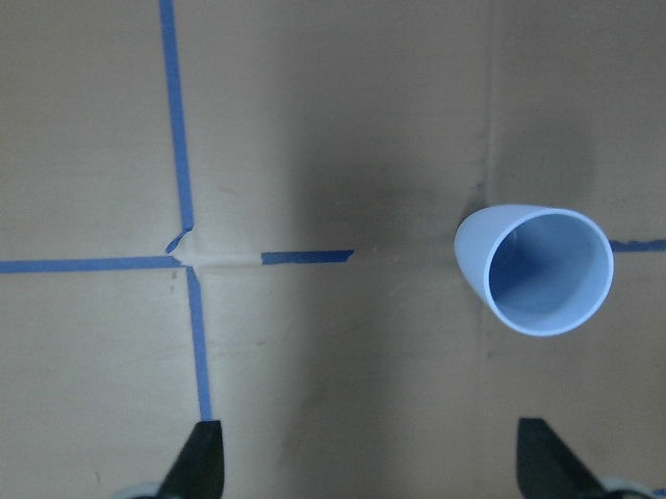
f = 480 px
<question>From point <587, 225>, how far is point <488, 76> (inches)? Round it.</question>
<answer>6</answer>
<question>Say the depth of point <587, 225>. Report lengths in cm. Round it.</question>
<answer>28</answer>
